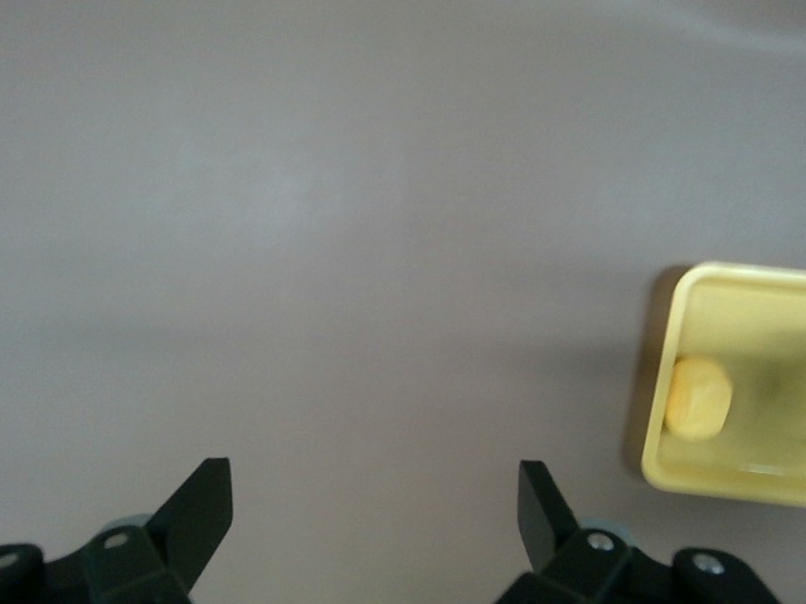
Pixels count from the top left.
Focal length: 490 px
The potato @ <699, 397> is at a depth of 0.522 meters.
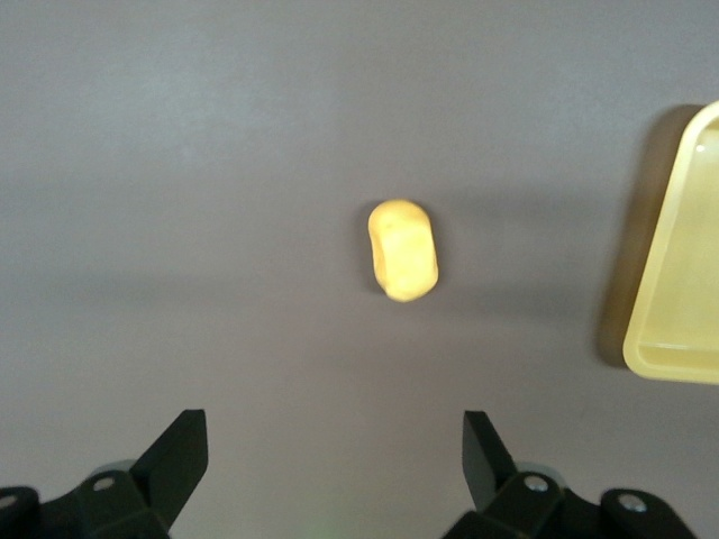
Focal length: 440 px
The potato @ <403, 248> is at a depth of 0.378 meters.
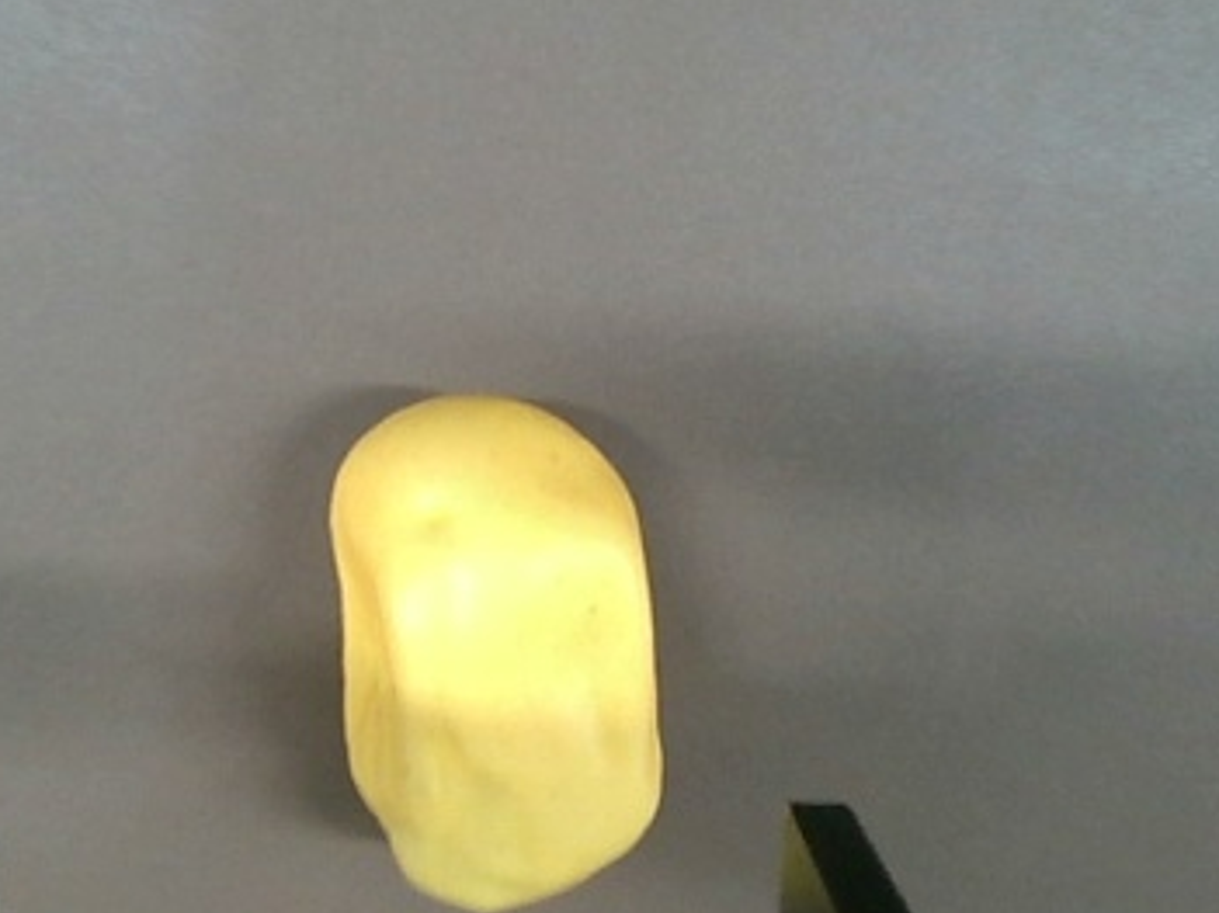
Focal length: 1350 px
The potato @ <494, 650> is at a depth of 0.210 meters.
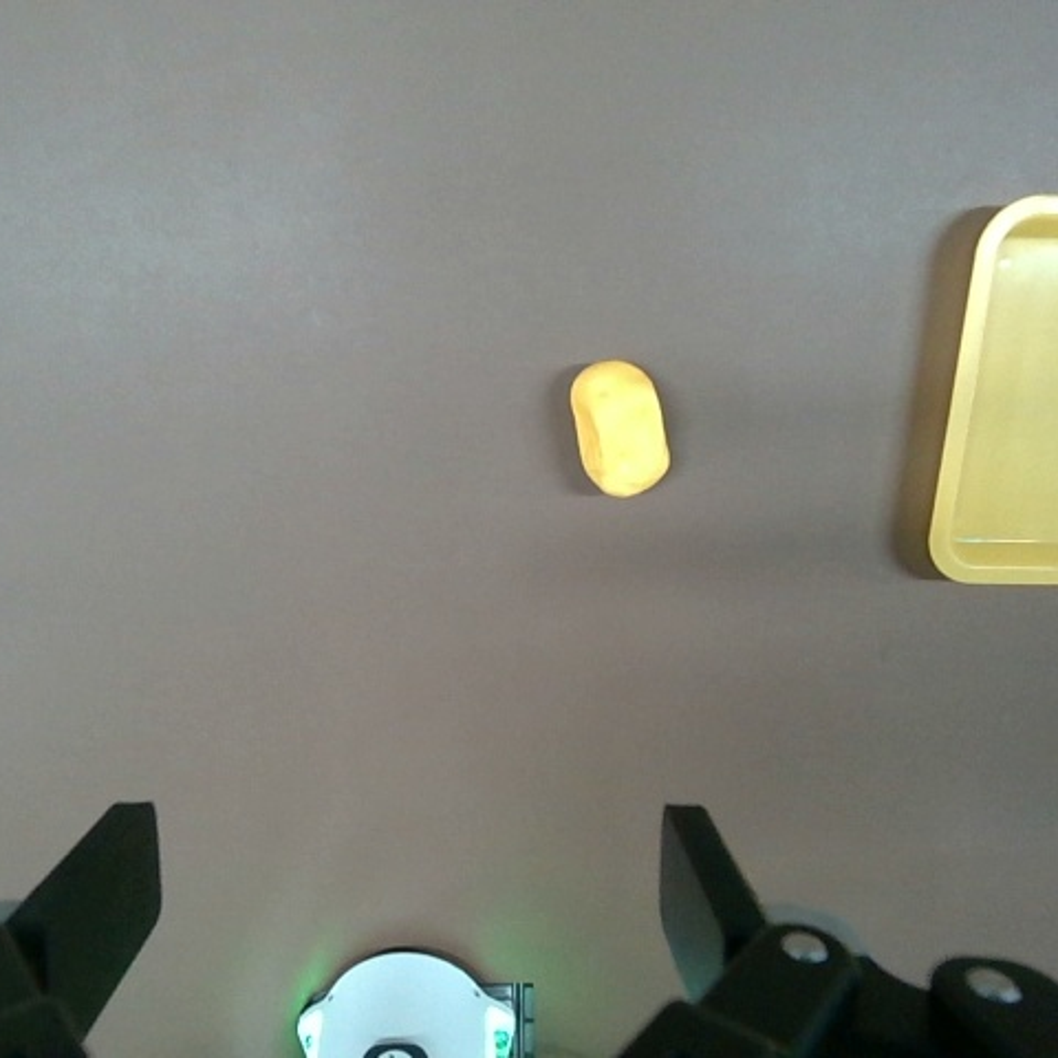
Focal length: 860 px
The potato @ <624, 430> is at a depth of 0.563 meters.
